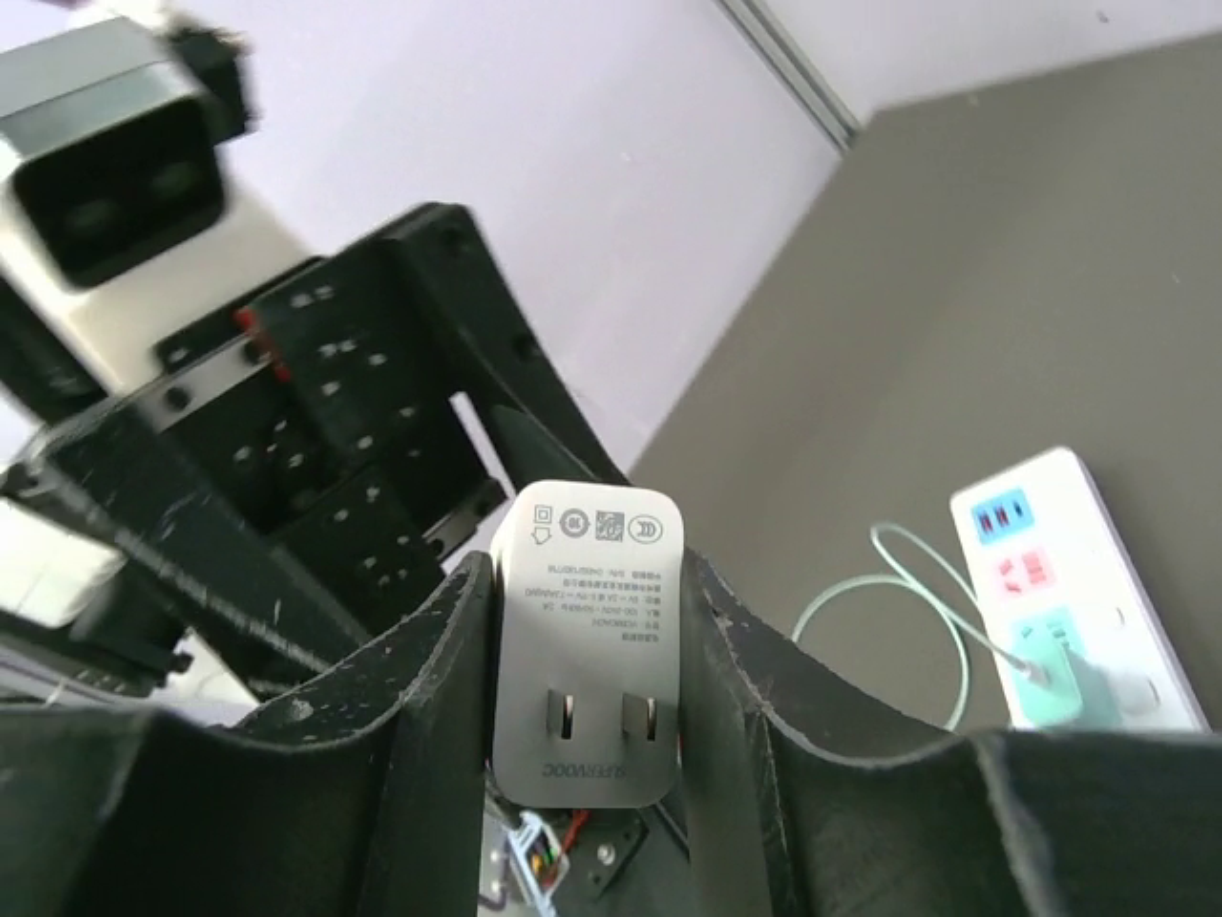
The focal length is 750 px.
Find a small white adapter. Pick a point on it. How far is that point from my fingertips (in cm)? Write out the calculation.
Where the fingertips would meet: at (592, 566), depth ≈ 14.9 cm
Small white adapter: at (587, 554), depth ≈ 13.0 cm
Ahead = object depth - fingertip depth = 13.0 - 14.9 = -1.9 cm
Right of the fingertips ≈ 0.0 cm
Down from the fingertips ≈ -0.5 cm
Distance = √(ahead² + right² + down²) = √((-1.9)² + 0.0² + (-0.5)²) = 2.0 cm
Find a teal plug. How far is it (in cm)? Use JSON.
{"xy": [1072, 692], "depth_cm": 33.7}
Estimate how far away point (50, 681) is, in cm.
60.4
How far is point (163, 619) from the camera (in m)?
0.483
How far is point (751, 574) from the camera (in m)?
0.637
